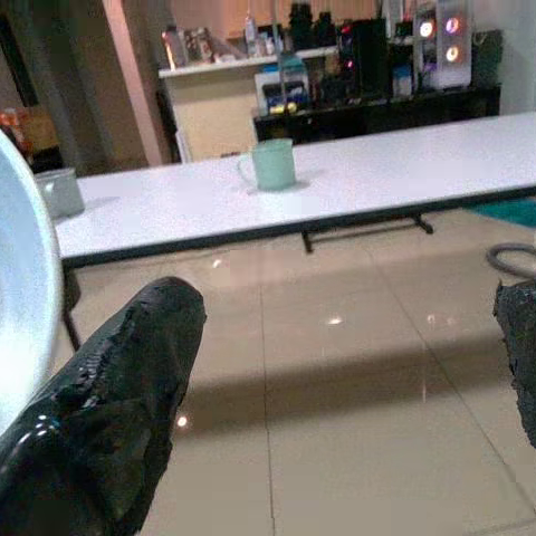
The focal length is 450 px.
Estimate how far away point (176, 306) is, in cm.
8.8
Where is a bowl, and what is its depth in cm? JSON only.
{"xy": [10, 248], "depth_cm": 15.8}
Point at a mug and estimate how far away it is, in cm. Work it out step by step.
Position in the image: (273, 161)
Endpoints: (263, 142), (268, 190)
Apparent span = sqrt((268 - 263)**2 + (190 - 142)**2) = 48 px
Real span ~ 8.9 cm
Distance from the camera = focal length * real span / apparent span = 450 * 8.9 / 48 = 83.4 cm
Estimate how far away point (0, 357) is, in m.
0.156
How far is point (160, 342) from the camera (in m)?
0.078
